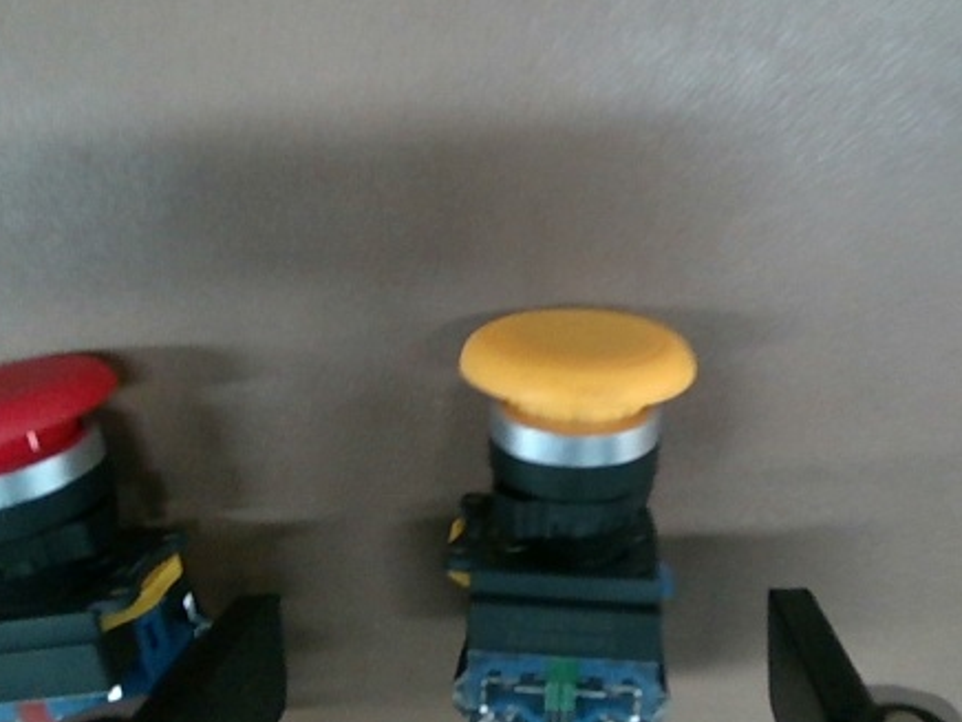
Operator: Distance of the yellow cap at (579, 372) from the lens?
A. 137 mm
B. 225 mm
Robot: A
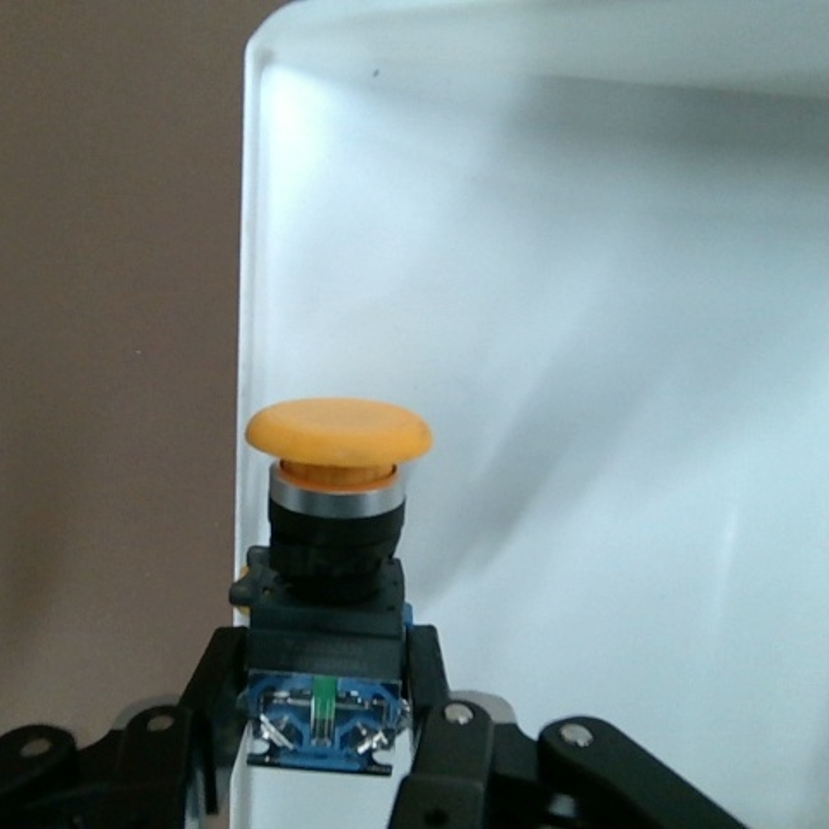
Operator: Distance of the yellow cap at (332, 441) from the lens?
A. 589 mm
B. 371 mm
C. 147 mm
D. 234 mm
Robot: C
